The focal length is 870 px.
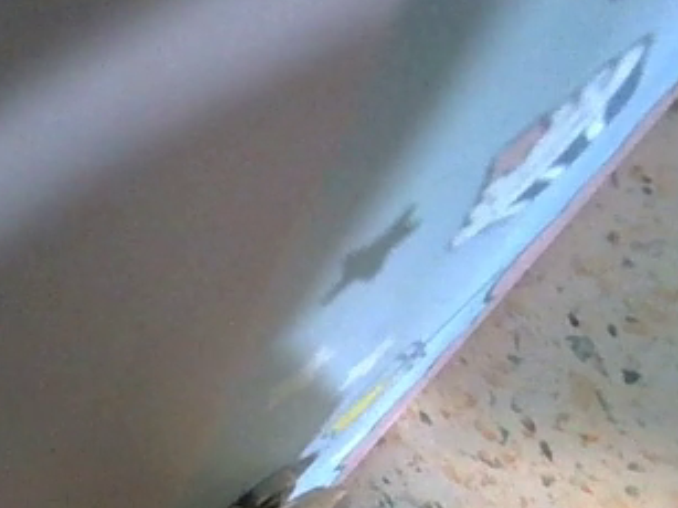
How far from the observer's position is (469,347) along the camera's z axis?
0.377ft

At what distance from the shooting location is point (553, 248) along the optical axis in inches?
3.89

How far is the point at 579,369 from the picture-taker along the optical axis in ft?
0.34

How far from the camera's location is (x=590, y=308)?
9.8 centimetres

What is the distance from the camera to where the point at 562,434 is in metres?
0.11

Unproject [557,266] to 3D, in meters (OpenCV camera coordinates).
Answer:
(0.024, 0.002, 0.099)

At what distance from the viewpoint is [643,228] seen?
0.09 m

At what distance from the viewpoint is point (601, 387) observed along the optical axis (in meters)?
0.10

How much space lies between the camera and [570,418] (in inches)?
4.23

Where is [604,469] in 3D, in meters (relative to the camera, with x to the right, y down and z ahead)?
(0.033, 0.027, 0.107)

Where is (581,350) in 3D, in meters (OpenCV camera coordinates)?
(0.028, 0.011, 0.102)

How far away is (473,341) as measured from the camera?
11.4cm
